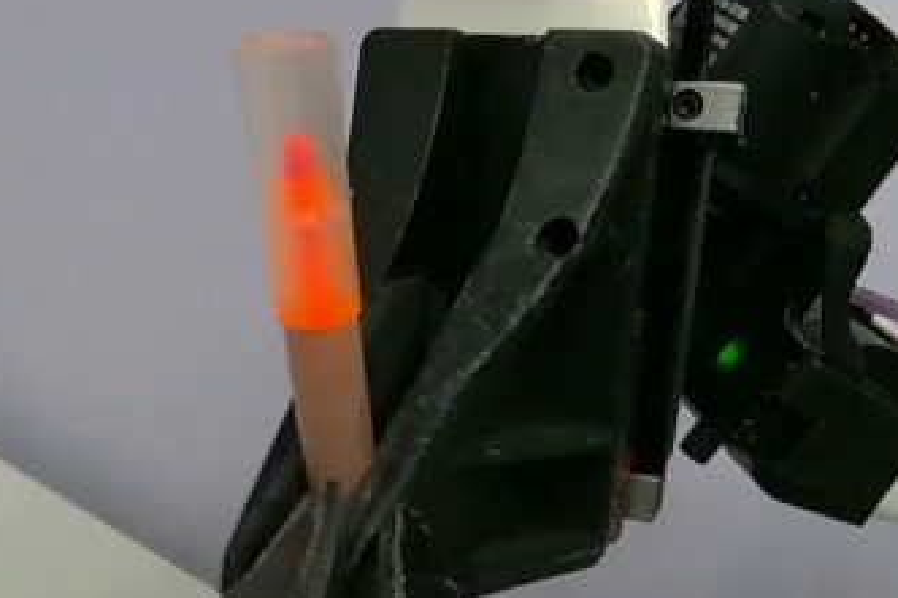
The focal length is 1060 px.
Planning a pinch grasp on the orange pen at pixel (290, 71): how wide is it?
Answer:
11 mm
Measure longest side of the orange pen at pixel (290, 71).
Answer:
64 mm
